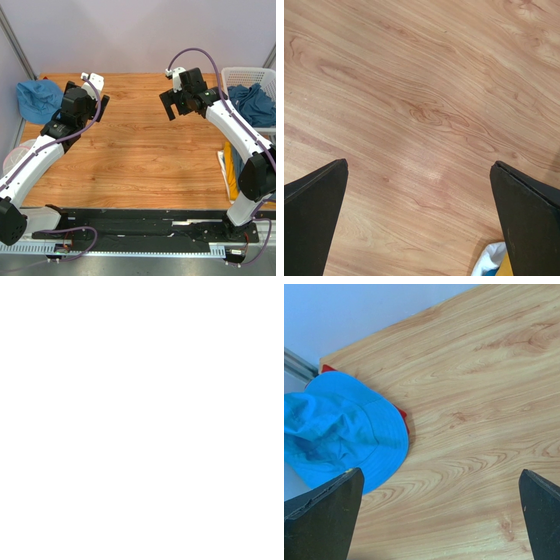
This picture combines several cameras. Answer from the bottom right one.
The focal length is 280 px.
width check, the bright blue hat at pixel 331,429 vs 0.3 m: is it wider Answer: nope
